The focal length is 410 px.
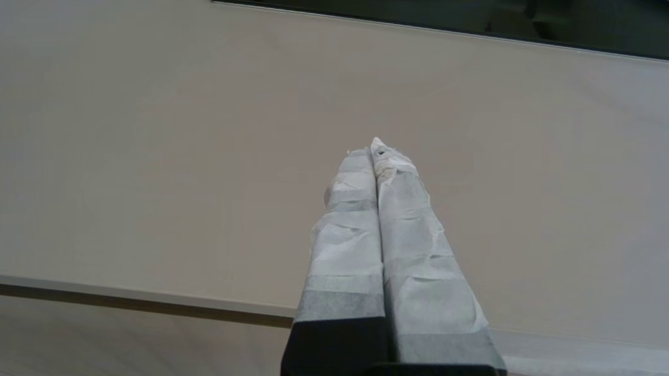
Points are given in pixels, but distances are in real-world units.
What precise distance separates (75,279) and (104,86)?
6.00 inches

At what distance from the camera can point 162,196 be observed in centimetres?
25.8

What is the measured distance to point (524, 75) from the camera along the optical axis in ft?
1.11

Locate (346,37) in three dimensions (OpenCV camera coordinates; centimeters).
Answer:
(1.0, -13.0, 35.1)

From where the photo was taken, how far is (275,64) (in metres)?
0.33

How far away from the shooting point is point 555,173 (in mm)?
285

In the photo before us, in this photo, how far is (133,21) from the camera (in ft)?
1.14

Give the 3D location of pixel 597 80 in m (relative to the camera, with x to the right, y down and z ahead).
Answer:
(0.224, -0.092, 0.340)

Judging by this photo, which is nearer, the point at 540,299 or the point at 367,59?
the point at 540,299

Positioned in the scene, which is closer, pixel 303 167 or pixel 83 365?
pixel 83 365

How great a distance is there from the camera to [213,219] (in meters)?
0.25

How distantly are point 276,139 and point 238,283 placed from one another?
10.5 centimetres

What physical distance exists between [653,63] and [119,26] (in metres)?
0.47

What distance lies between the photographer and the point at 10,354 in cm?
21.5

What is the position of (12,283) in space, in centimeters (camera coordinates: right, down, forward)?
(-17.7, 5.3, 22.6)

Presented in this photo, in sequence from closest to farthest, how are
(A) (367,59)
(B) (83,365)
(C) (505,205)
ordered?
(B) (83,365) → (C) (505,205) → (A) (367,59)

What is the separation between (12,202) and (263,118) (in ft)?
0.54

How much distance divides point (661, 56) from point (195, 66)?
408 millimetres

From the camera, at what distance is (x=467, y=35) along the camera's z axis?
14.34 inches

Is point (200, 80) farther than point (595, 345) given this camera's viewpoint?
Yes

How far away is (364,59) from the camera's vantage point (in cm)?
33.7

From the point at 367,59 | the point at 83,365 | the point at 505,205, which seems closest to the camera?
the point at 83,365

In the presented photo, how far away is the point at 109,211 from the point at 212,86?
0.390 ft
